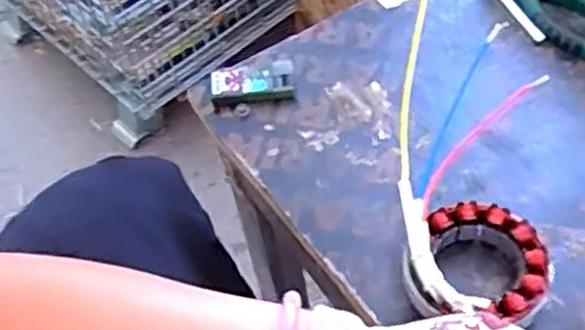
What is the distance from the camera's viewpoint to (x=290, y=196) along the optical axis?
52.8 cm

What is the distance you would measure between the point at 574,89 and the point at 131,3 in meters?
0.756

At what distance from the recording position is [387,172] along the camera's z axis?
537 millimetres

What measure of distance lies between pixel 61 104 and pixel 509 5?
3.472 ft

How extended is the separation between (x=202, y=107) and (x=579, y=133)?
292 mm

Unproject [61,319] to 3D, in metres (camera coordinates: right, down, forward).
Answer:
(-0.116, 0.078, 0.361)

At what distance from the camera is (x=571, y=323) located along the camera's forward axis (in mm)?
452

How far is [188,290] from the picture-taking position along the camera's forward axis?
0.398 m

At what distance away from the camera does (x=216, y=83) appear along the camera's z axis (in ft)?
1.940

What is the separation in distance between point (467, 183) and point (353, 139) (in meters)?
0.091

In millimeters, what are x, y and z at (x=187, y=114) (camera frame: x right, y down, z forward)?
(-198, -94, 1365)

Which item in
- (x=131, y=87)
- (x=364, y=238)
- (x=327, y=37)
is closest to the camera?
(x=364, y=238)

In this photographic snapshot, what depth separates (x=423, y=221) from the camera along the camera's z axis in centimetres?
45.8

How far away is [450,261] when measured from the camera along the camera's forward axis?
48.4 cm

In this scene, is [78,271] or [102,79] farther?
[102,79]

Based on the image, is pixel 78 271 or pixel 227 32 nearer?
pixel 78 271

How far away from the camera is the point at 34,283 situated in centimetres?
37.1

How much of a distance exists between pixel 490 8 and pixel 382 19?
3.69 inches

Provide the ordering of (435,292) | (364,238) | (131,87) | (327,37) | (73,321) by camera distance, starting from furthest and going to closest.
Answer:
1. (131,87)
2. (327,37)
3. (364,238)
4. (435,292)
5. (73,321)

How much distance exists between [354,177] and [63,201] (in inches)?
8.49

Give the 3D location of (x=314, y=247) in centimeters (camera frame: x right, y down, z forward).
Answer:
(1.5, 5.7, 50.8)

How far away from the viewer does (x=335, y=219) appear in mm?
513

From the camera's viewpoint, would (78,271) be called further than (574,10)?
No
